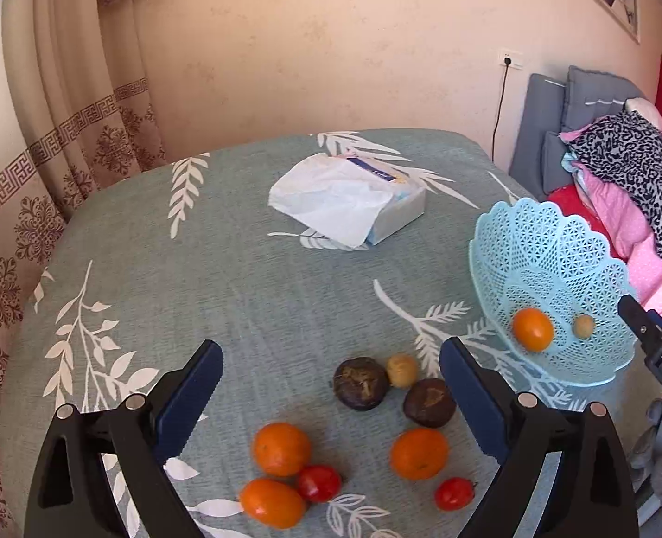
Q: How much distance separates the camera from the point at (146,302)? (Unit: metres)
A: 0.256 m
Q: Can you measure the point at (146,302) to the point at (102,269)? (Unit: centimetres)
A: 11.5 cm
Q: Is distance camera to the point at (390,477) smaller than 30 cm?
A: yes
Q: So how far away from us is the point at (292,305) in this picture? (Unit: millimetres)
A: 257 mm
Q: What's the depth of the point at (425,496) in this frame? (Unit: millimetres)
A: 147 mm
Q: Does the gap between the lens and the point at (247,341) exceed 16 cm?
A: yes
